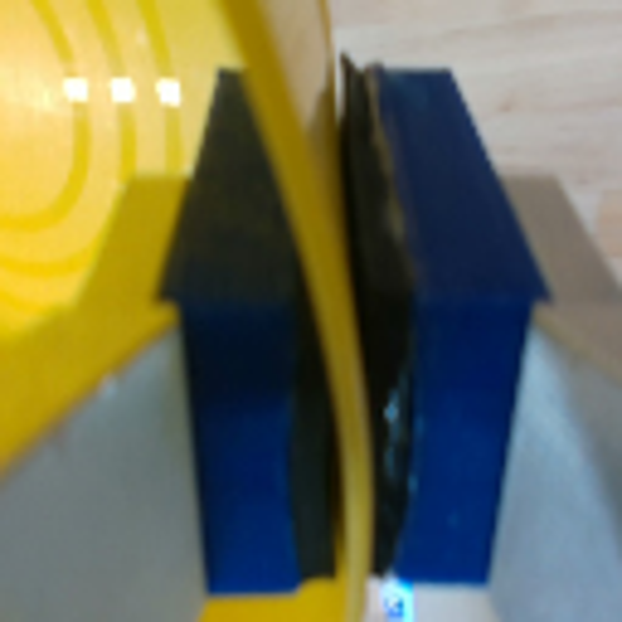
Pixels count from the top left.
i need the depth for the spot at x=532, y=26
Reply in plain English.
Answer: Depth: 27.1 centimeters.
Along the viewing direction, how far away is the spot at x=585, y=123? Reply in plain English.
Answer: Roughly 29.5 centimeters.
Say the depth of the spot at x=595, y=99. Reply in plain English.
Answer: 28.8 centimeters from the camera.
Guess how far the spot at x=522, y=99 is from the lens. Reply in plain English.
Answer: 29.0 centimeters.
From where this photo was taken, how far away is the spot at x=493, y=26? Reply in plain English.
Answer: Close to 27.2 centimeters.
